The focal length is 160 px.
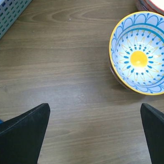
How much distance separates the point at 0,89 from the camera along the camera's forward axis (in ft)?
0.955

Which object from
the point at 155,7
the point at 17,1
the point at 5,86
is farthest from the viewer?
the point at 5,86

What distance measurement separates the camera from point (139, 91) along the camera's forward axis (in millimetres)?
213

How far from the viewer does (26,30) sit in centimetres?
31.1

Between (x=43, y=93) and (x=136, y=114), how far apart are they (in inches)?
6.57

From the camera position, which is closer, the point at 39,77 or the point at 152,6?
the point at 152,6

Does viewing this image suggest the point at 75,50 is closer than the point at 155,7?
No

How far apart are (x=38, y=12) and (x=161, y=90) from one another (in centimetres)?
26.0

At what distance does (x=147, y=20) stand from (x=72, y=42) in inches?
5.32

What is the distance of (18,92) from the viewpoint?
0.290 m

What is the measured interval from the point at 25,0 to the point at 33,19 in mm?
35

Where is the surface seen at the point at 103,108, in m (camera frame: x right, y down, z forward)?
(0.039, 0.046, 0.282)

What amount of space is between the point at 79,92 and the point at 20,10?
0.175 m

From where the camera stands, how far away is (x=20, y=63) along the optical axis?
29.9 centimetres

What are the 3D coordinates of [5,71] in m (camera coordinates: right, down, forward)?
(-0.130, -0.017, 0.297)

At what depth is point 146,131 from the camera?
12.6 centimetres

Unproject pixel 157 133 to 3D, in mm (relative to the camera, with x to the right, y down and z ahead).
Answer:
(50, 34, 101)

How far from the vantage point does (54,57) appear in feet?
0.988

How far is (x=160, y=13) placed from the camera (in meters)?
0.245

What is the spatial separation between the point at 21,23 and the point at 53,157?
0.242 meters

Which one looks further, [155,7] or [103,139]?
[103,139]

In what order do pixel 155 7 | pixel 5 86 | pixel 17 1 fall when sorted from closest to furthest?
pixel 155 7 < pixel 17 1 < pixel 5 86

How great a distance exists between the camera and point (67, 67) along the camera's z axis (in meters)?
0.297
